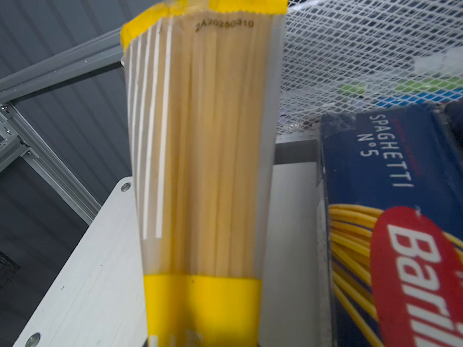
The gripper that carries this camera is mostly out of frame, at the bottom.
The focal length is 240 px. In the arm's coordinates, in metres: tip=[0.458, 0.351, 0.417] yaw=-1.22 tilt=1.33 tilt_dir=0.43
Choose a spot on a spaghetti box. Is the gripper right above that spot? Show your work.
Spaghetti box: pixel (416, 254)
Spot straight below the gripper: (205, 346)
Error right in the image ~ 0.091 m
Error up in the image ~ 0.020 m
Image right, in the arm's axes = (cos(yaw), sin(yaw)) = (cos(-1.22), sin(-1.22)) = (0.344, -0.939)
Image up, in the arm's axes = (-sin(yaw), cos(yaw)) = (0.939, 0.344)
Move = error right * image right + error up * image up = 0.091 * (0.344, -0.939) + 0.020 * (0.939, 0.344) = (0.050, -0.079) m
Goal = tip + move = (0.458, 0.351) + (0.050, -0.079) = (0.508, 0.272) m
Distance to move = sqrt(0.050**2 + (-0.079)**2) = 0.093 m
Lined up (within 0.02 m)? 0.093 >= 0.02, so no
